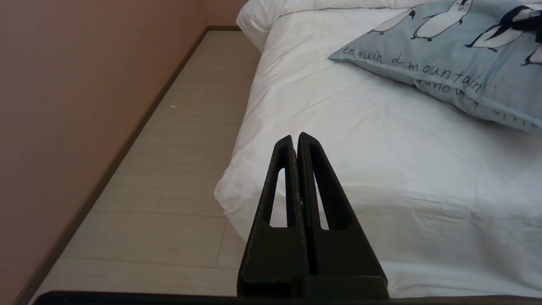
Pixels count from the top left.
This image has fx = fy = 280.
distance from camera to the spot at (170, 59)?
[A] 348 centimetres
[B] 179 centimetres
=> B
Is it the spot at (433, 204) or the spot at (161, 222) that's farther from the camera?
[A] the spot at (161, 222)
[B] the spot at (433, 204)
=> A
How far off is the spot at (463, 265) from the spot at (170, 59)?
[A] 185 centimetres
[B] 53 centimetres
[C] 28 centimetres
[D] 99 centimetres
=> A
